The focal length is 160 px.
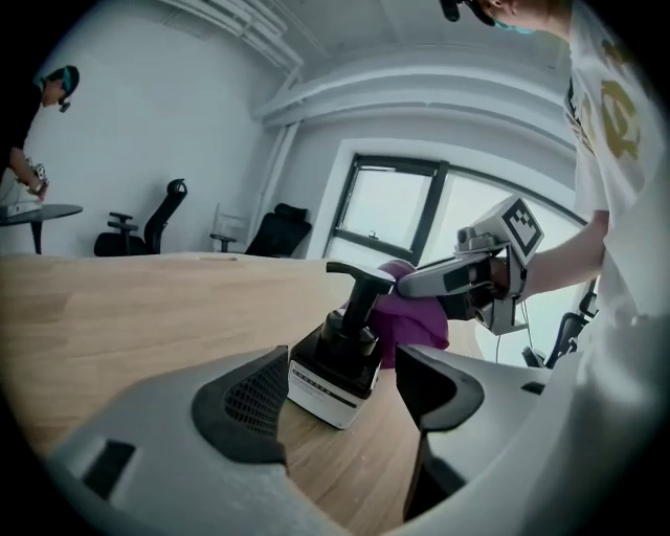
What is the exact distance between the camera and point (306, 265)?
60.2cm

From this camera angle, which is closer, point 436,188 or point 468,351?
point 468,351

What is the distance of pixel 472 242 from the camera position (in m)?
0.166

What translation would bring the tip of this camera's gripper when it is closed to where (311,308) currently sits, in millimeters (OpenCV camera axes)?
(-65, 25, 195)

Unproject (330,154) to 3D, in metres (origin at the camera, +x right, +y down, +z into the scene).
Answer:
(-0.100, -1.109, 1.337)

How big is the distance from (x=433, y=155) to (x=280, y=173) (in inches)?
59.55

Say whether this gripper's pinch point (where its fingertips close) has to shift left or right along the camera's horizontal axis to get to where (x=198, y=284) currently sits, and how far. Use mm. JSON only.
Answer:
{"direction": "left", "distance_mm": 276}

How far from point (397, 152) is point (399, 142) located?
0.168 m

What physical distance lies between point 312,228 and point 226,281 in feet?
4.062

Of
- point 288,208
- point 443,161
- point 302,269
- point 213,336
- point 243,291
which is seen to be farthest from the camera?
point 288,208

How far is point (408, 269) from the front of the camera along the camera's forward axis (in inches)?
6.77

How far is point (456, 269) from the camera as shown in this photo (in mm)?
140

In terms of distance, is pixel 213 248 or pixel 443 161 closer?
pixel 443 161

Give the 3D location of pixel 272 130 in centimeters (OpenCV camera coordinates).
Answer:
(-87.0, -177.9, 155.5)

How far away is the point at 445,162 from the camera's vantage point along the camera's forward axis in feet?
3.431

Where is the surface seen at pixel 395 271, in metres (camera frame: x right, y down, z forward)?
(0.061, 0.003, 0.170)

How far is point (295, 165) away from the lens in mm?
1577

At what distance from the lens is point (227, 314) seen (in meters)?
0.203

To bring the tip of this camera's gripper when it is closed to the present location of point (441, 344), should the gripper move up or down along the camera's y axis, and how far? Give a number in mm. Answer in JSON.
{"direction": "down", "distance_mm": 43}

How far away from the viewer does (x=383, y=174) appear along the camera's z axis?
55.14 inches

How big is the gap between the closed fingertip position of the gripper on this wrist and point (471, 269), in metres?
0.142

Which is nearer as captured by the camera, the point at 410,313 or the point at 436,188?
the point at 410,313

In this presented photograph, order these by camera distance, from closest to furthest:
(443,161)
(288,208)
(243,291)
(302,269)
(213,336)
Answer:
(213,336), (243,291), (302,269), (443,161), (288,208)

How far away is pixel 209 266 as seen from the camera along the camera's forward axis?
32.1cm

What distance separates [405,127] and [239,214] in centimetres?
197.5

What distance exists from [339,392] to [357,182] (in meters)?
1.774

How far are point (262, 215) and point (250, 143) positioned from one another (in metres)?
0.933
